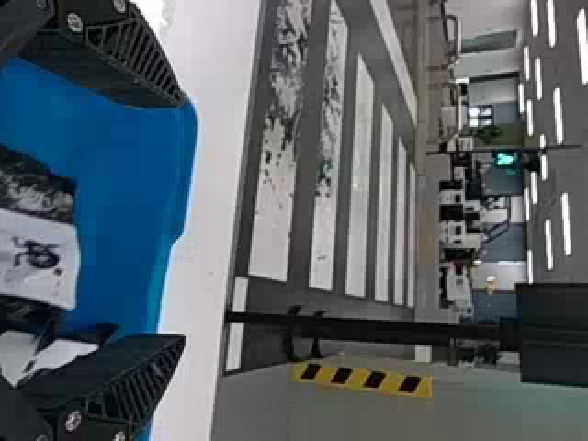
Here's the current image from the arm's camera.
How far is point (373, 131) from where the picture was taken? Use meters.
~4.011 meters

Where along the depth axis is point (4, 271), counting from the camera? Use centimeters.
~23.8 centimeters

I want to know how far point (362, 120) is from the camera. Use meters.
~3.670 meters

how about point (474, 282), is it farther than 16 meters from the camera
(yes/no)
No

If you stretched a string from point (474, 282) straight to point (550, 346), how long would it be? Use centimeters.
~652.4 centimeters

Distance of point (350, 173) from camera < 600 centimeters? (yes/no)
Yes

